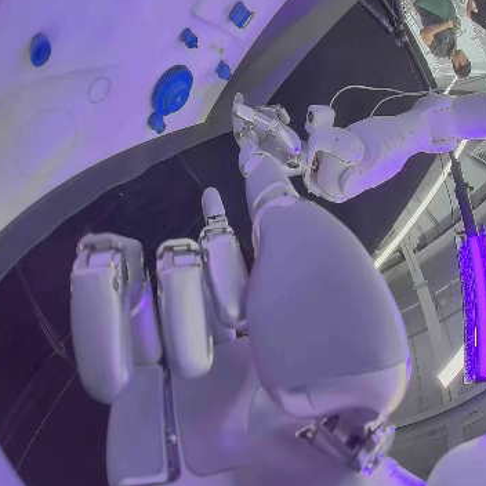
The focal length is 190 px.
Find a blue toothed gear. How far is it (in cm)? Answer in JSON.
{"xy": [170, 93], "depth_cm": 18.6}
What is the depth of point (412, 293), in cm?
214.6
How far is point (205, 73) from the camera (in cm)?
24.2
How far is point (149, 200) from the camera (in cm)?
69.9
